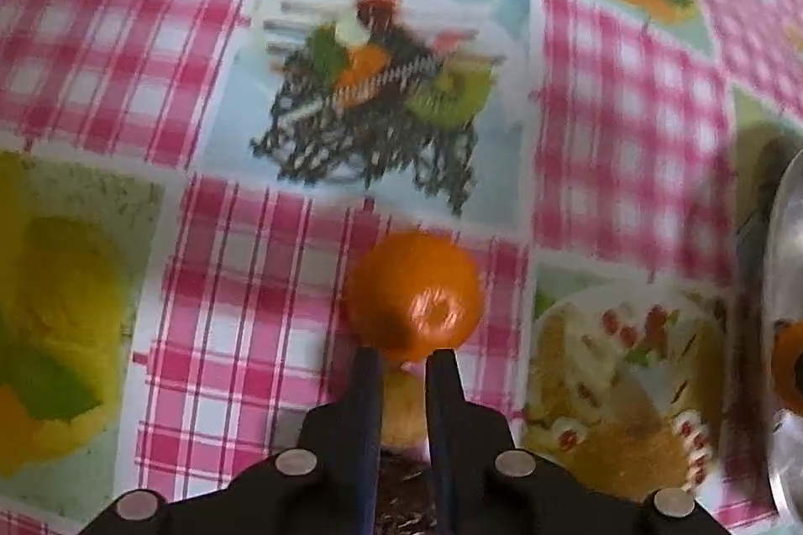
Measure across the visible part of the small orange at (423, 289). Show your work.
Actual size ≈ 3.9 cm
Edge pixels: (350, 317), (476, 270)
Size in pixels = √((476 − 350)² + (317 − 270)²) = 134 px
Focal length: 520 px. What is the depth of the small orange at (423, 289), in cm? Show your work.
Depth = focal length × actual size ÷ size in pixels = 520 × 3.9 ÷ 134 = 15.1 cm
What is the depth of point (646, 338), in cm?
19.5
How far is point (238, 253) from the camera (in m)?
0.159
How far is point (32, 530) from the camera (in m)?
0.114
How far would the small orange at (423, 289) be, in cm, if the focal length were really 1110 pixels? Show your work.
Depth = focal length × actual size ÷ size in pixels = 1110 × 3.9 ÷ 134 = 32.3 cm
